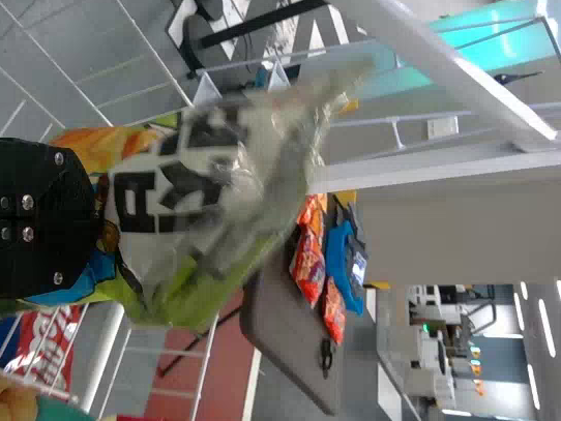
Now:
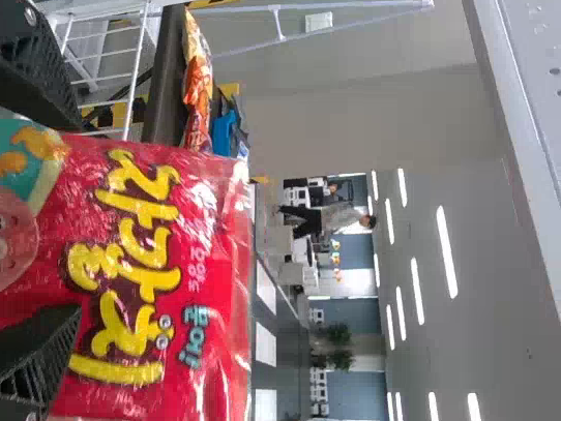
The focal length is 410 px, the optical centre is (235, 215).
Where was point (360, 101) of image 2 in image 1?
[496, 208]
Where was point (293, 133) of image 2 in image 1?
[417, 240]
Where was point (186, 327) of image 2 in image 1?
out of view
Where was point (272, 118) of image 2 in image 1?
[393, 224]
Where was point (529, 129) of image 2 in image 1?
out of view
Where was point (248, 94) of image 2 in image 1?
[366, 201]
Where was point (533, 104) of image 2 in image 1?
out of view
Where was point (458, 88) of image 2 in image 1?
out of view
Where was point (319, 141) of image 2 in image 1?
[448, 247]
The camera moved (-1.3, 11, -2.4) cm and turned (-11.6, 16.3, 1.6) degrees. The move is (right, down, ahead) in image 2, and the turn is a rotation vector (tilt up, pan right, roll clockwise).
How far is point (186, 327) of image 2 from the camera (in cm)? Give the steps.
Match in image 1: out of view, so can't triangulate
Depth ~ 20.8 cm
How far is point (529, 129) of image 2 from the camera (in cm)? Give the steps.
Match in image 1: out of view, so can't triangulate
Depth ~ 22.6 cm
